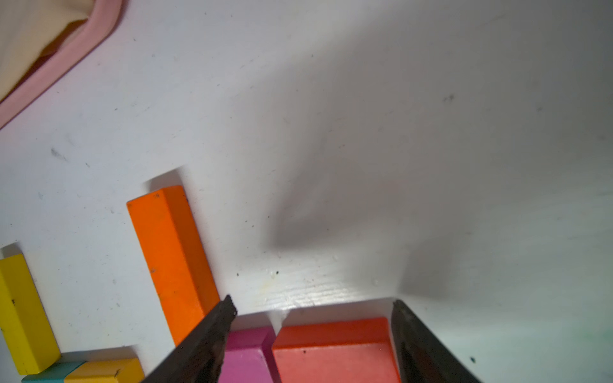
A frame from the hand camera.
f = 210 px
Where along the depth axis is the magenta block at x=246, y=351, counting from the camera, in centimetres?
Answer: That's 11.7 cm.
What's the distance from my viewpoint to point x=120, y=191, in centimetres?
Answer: Maybe 13.9 cm.
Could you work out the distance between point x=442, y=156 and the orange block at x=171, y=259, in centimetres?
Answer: Straight line: 14.6 cm.
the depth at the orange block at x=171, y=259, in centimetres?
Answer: That's 12.0 cm.
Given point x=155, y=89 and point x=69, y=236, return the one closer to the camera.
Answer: The closer one is point x=155, y=89.
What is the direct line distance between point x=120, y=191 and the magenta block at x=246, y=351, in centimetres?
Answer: My estimate is 12.2 cm.
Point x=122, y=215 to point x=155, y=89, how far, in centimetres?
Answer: I'd say 8.0 cm.
